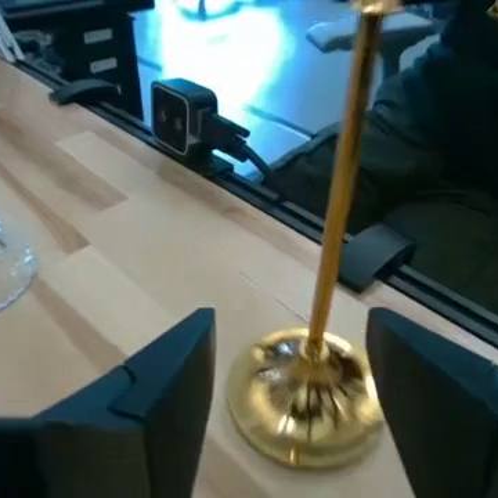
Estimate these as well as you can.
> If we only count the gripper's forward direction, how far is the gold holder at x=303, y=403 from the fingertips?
Approximately 5.9 centimeters.
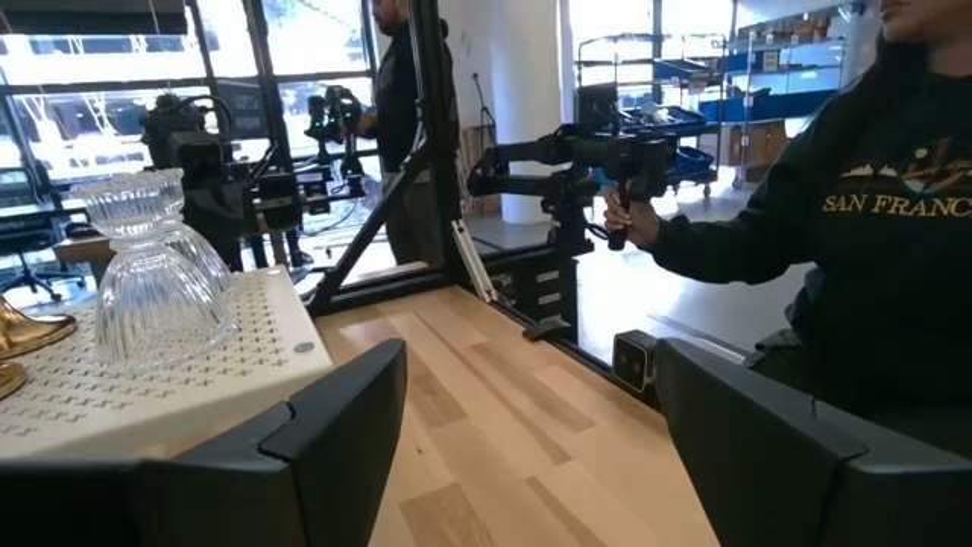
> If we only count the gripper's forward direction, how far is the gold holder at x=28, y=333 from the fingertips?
Approximately 17.0 centimeters.
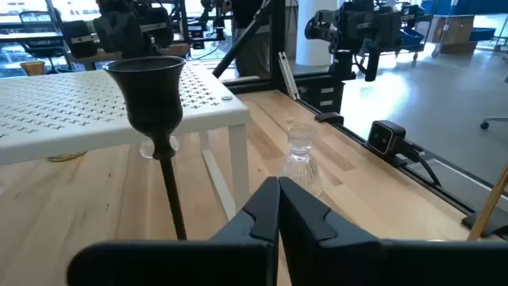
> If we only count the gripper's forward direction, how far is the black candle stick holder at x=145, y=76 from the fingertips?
Approximately 1.2 centimeters.
